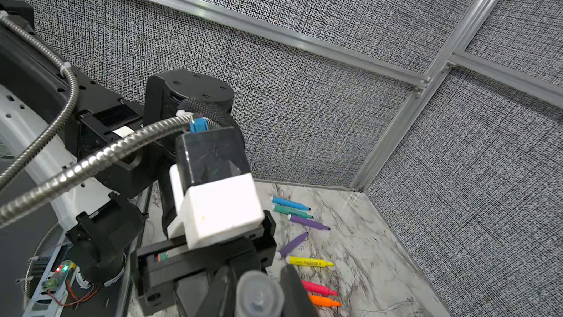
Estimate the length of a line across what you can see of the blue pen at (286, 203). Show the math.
True size ~ 11.6 cm
Endpoints: (271, 199), (310, 209)
Size in pixels = sqrt((310 - 271)**2 + (209 - 199)**2) = 40 px
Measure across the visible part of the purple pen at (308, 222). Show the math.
True size ~ 12.3 cm
Endpoints: (288, 216), (330, 229)
Size in pixels = sqrt((330 - 288)**2 + (229 - 216)**2) = 44 px
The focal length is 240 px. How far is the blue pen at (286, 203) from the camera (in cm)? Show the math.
Depth = focal length * true size / size in pixels = 240 * 11.6 / 40 = 69.6 cm
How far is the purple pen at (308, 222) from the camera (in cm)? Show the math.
Depth = focal length * true size / size in pixels = 240 * 12.3 / 44 = 67.1 cm
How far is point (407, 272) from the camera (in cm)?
63.1
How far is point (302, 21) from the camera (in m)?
0.58
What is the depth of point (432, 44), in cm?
67.4
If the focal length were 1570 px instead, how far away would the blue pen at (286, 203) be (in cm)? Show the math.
Depth = focal length * true size / size in pixels = 1570 * 11.6 / 40 = 455.3 cm
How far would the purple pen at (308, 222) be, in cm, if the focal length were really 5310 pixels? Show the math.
Depth = focal length * true size / size in pixels = 5310 * 12.3 / 44 = 1484.4 cm
